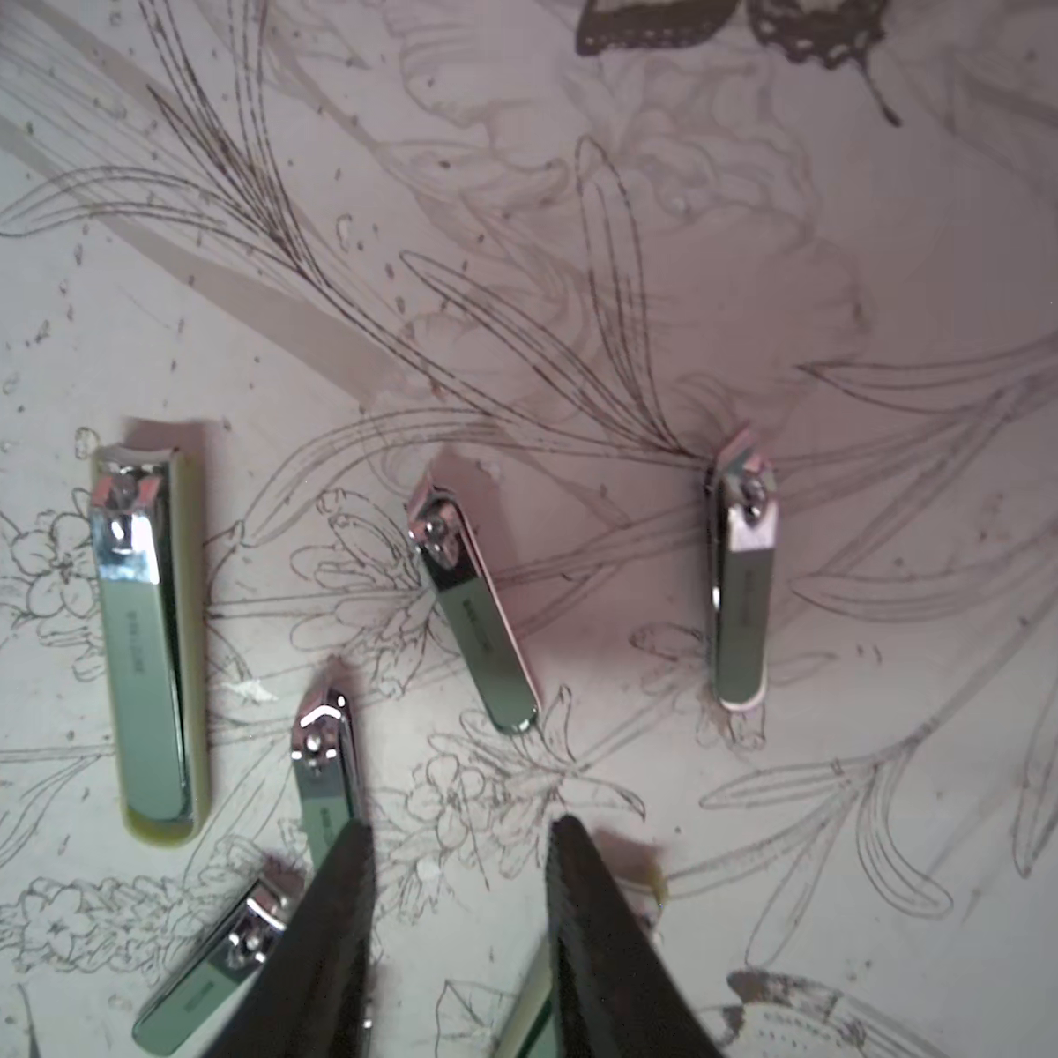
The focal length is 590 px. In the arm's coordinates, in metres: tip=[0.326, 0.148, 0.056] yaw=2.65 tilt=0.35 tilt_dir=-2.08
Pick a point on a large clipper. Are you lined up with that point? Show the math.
Large clipper: at (146, 631)
Going straight down, the gripper lands at: (463, 723)
Offset right in the image ~ -0.065 m
Offset up in the image ~ 0.024 m
Image right, in the arm's axes = (cos(yaw), sin(yaw)) = (cos(2.65), sin(2.65)) = (-0.882, 0.472)
Image up, in the arm's axes = (-sin(yaw), cos(yaw)) = (-0.472, -0.882)
Move = offset right * image right + offset up * image up = -0.065 * (-0.882, 0.472) + 0.024 * (-0.472, -0.882) = (0.046, -0.052) m
Target = tip + move = (0.326, 0.148) + (0.046, -0.052) = (0.372, 0.096) m
Length of the move = sqrt(0.046**2 + (-0.052)**2) = 0.069 m
Lined up (within 0.02 m)? 0.069 >= 0.02, so no
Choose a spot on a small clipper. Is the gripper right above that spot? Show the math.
Small clipper: at (325, 768)
Going straight down, the gripper lands at: (463, 723)
Offset right in the image ~ -0.029 m
Offset up in the image ~ -0.004 m
Image right, in the arm's axes = (cos(yaw), sin(yaw)) = (cos(2.65), sin(2.65)) = (-0.882, 0.472)
Image up, in the arm's axes = (-sin(yaw), cos(yaw)) = (-0.472, -0.882)
Move = offset right * image right + offset up * image up = -0.029 * (-0.882, 0.472) + (-0.004) * (-0.472, -0.882) = (0.027, -0.010) m
Target = tip + move = (0.326, 0.148) + (0.027, -0.010) = (0.353, 0.138) m
Length of the move = sqrt(0.027**2 + (-0.010)**2) = 0.029 m
Lined up (within 0.02 m)? 0.029 >= 0.02, so no
